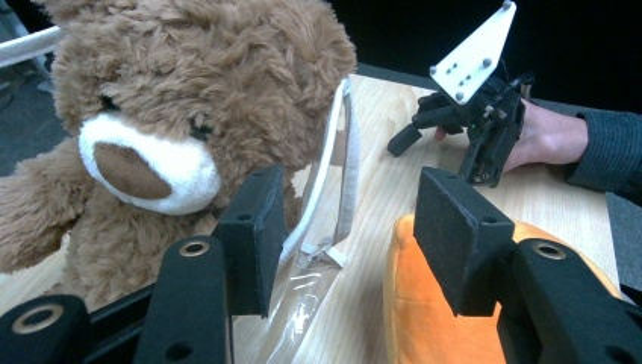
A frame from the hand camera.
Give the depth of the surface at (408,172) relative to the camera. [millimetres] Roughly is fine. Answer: 384 mm
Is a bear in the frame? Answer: yes
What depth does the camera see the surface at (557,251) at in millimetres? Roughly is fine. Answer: 68 mm
